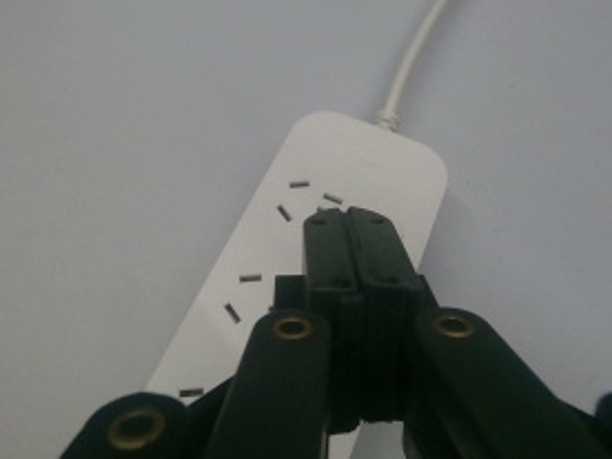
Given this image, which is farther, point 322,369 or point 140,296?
point 140,296

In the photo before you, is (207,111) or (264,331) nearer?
(264,331)

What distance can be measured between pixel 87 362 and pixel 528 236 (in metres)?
0.194

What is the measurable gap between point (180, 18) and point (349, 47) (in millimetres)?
95

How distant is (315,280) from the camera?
0.084m

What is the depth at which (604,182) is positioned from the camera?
9.20 inches

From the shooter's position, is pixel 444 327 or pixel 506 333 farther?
pixel 506 333

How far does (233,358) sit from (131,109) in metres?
0.143

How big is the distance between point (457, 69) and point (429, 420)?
22.8 centimetres

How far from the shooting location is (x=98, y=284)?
199mm

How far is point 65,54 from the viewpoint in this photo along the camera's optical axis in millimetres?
249

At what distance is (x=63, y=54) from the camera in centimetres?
24.9

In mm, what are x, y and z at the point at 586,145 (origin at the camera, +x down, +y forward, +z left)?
(-42, 242, -140)

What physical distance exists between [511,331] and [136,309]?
154mm

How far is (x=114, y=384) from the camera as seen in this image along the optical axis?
0.600ft

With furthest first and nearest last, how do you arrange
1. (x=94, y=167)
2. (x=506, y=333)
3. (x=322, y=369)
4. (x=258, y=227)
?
1. (x=94, y=167)
2. (x=506, y=333)
3. (x=258, y=227)
4. (x=322, y=369)

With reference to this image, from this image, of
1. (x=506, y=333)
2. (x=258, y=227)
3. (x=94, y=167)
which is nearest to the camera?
(x=258, y=227)

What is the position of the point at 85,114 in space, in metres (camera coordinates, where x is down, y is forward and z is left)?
(-0.057, 0.234, 0.110)

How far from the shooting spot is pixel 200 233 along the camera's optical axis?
21.0 cm

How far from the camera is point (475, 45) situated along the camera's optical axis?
0.265 meters

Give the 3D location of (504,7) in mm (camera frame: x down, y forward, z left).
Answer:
(-128, 278, -115)

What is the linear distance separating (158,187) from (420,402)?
176 mm

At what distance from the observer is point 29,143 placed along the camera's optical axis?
0.738 feet
